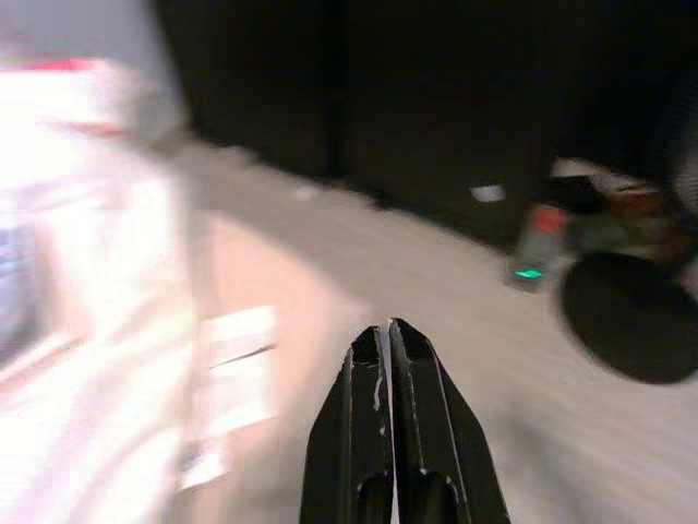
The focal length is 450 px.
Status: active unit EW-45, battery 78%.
Q: Depth to the green light at (529, 275), please. Measure in meters. Just the number.
A: 0.927
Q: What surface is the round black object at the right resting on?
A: A pale, greyish-beige floor
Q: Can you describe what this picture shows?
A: A blurry view past a closed black gripper toward a pale floor, with a bright white bag-like shape on the left and dark panels and a round black base behind.
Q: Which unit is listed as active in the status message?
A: EW-45
Q: Estimate the distance that separates the green light at (529, 275) and the surface at (310, 484). Measure in meters. Just the number.
A: 0.937
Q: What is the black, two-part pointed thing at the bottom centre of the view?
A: The robot's gripper fingers
